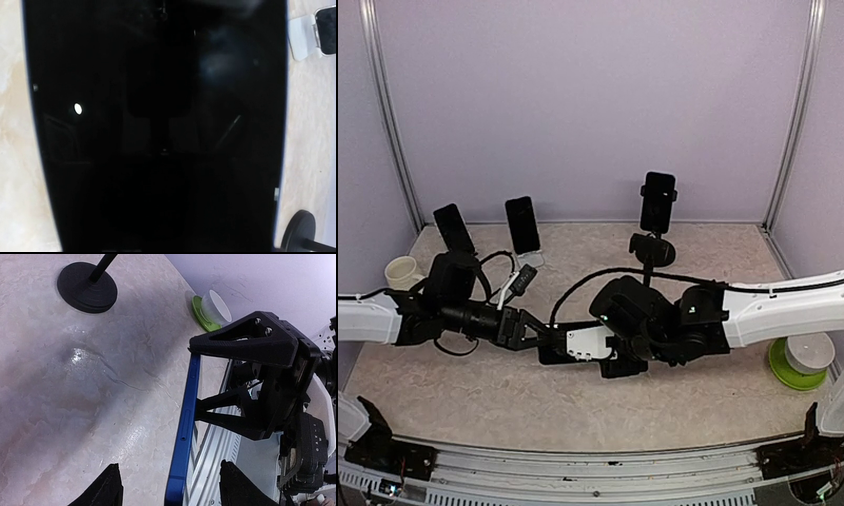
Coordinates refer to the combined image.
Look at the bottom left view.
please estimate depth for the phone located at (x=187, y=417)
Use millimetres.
100 millimetres.

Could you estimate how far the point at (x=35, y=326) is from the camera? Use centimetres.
19.0 centimetres.

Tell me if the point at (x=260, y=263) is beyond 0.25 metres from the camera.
Yes.

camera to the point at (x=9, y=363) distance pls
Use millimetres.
154 millimetres.

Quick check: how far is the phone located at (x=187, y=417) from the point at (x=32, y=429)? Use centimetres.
16.7 centimetres.

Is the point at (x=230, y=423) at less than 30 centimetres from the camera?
Yes.

